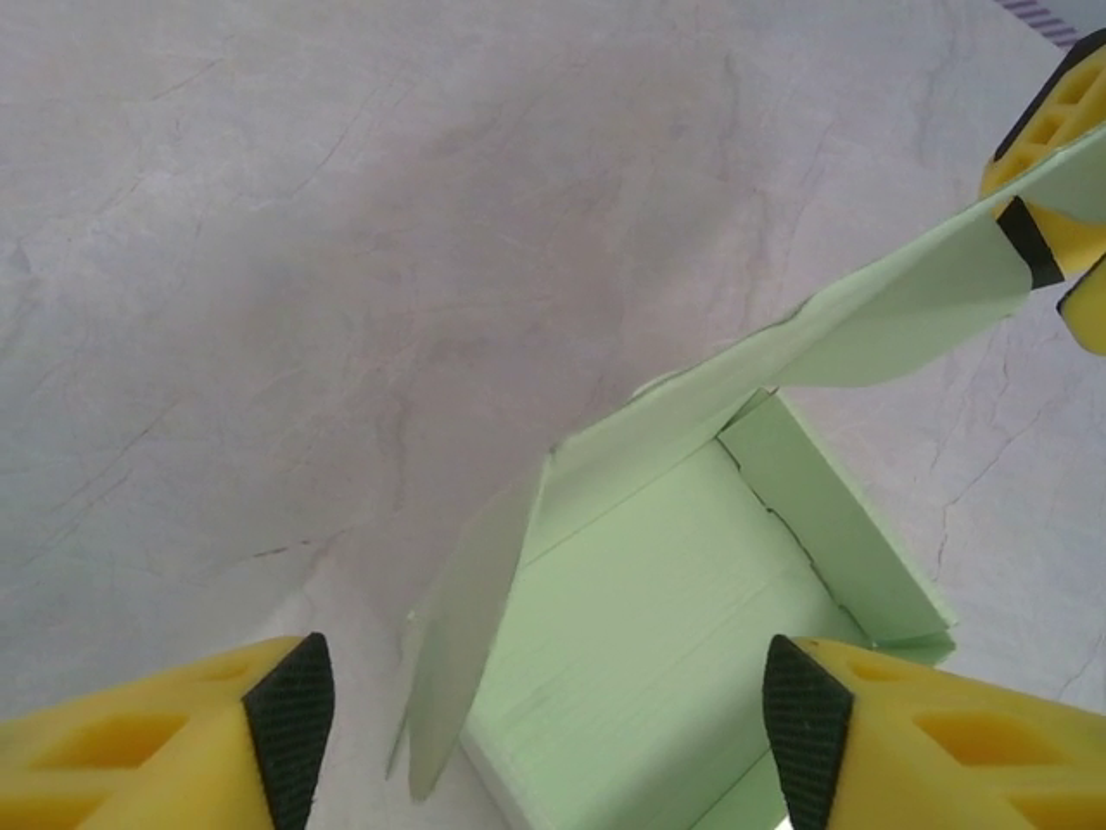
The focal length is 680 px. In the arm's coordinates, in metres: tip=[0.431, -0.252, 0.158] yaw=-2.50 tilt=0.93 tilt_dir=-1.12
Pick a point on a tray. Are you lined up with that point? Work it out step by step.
Tray: at (676, 640)
Going straight down, the gripper lands at: (441, 714)
Error right in the picture ≈ 0.082 m
Error up in the picture ≈ 0.024 m
Picture right, in the arm's axes = (cos(yaw), sin(yaw)) = (cos(-2.50), sin(-2.50)) = (-0.801, -0.598)
Picture up, in the arm's axes = (-sin(yaw), cos(yaw)) = (0.598, -0.801)
Move = error right * picture right + error up * picture up = 0.082 * (-0.801, -0.598) + 0.024 * (0.598, -0.801) = (-0.051, -0.068) m
New position = tip + move = (0.431, -0.252) + (-0.051, -0.068) = (0.380, -0.320) m
Distance to move = sqrt((-0.051)^2 + (-0.068)^2) = 0.085 m
Lined up (within 0.02 m)? 0.085 >= 0.02, so no
